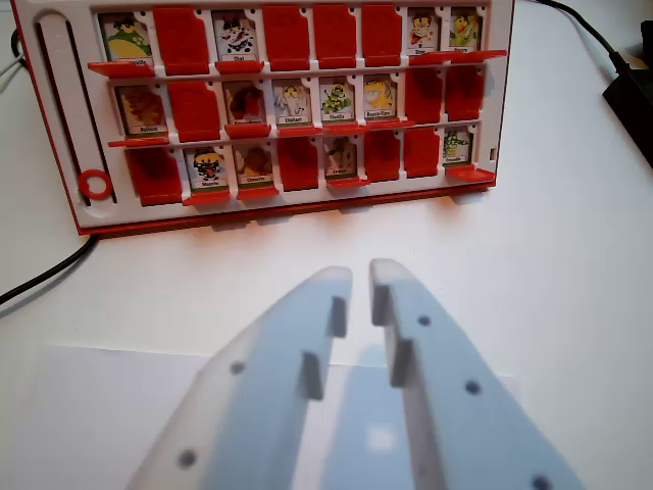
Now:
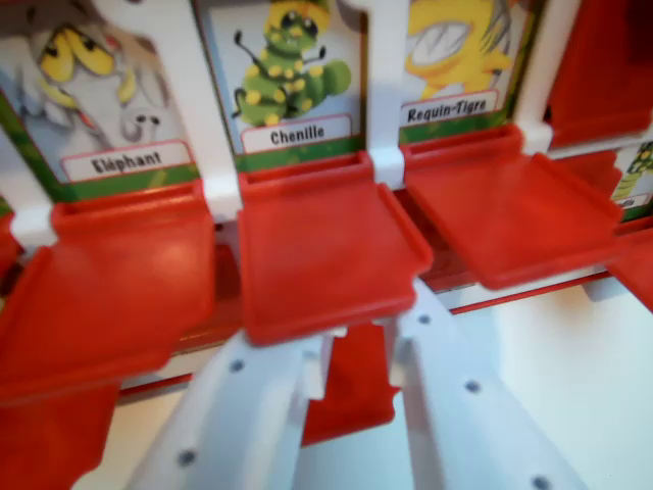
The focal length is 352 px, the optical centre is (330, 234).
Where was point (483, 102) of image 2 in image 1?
[388, 112]
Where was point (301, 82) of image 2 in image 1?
[338, 102]
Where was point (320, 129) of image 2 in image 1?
[343, 115]
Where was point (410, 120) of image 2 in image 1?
[368, 115]
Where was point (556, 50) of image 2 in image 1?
[402, 96]
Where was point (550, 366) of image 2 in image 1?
[439, 228]
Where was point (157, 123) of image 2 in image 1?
[303, 109]
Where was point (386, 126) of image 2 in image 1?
[360, 114]
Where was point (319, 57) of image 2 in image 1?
[343, 96]
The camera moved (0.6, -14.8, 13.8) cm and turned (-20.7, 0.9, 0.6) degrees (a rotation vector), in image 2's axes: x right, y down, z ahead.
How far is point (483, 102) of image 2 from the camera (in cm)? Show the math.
In image 1: (388, 112)
Lens distortion: small
Without the rotation = (388, 112) rotated by (20.7, -0.9, -0.6) degrees = (393, -60)
Parallax in y = -60 − 102 = -162 px
Pixels from centre = -60 − 234 = -294 px
Depth = (focal length × move down − pixels from centre × move ahead) ÷ parallax = (352 × (-14.8) − (-294) × 13.8) ÷ (-162) = (-5209.6 − (-4057.2)) ÷ (-162) = -1152.4 ÷ (-162) = 7.1 cm
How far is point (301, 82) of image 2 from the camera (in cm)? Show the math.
In image 1: (338, 102)
Lens distortion: small
Without the rotation = (338, 102) rotated by (20.7, -0.9, -0.6) degrees = (331, -75)
Parallax in y = -75 − 82 = -157 px
Pixels from centre = -75 − 234 = -309 px
Depth = (focal length × move down − pixels from centre × move ahead) ÷ parallax = (352 × (-14.8) − (-309) × 13.8) ÷ (-157) = (-5209.6 − (-4264.2)) ÷ (-157) = -945.4 ÷ (-157) = 6.0 cm
